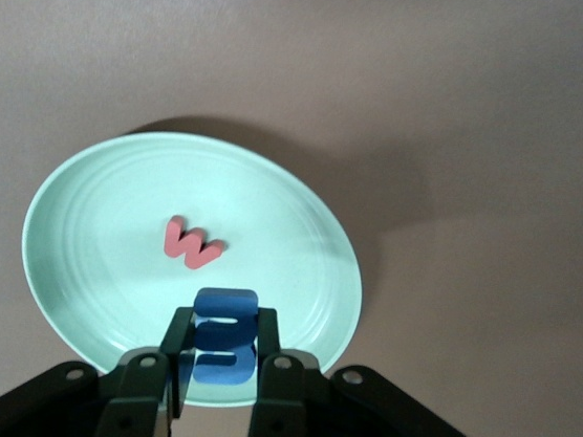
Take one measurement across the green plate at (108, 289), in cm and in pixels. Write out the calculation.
Actual span ≈ 18.9 cm
Opposite edges: (23, 253), (352, 251)
Span in pixels = √((352 − 23)² + (253 − 251)²) = 329 px
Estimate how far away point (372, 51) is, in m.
0.190
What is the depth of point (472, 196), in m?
0.216
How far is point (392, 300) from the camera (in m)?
0.254
